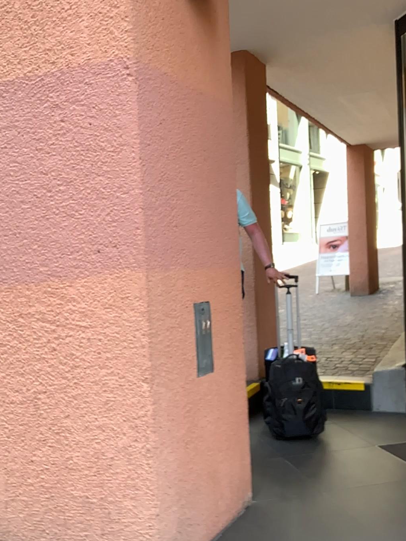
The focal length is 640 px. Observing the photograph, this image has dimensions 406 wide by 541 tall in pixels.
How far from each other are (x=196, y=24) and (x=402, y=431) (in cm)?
286

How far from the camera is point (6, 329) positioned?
2491 millimetres

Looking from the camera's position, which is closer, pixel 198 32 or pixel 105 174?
pixel 105 174

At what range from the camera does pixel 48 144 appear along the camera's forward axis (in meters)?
2.39

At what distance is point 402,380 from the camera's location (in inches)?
181

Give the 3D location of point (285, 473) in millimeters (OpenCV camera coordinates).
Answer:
(444, 1093, 3404)

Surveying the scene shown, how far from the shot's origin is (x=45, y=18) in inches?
93.7

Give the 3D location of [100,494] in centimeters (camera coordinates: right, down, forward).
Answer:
(-38, 82, 234)

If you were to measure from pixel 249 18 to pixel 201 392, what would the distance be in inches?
121

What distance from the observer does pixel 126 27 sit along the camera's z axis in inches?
89.3

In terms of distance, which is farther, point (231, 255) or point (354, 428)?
point (354, 428)

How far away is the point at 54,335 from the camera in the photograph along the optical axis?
94.6 inches

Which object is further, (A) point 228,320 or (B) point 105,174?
(A) point 228,320

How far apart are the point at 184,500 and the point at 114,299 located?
83 cm

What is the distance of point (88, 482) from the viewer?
2.36m

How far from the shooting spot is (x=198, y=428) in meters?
2.61

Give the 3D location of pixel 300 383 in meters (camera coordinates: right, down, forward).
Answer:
(0.62, 0.72, 4.07)

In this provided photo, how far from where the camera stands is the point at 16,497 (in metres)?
2.49

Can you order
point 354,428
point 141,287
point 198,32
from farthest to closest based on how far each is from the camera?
1. point 354,428
2. point 198,32
3. point 141,287

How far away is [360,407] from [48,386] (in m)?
3.07

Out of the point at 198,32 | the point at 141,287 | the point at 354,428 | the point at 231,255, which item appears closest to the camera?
the point at 141,287

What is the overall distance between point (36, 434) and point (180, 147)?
1.24 m

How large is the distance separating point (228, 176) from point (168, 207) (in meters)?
0.59
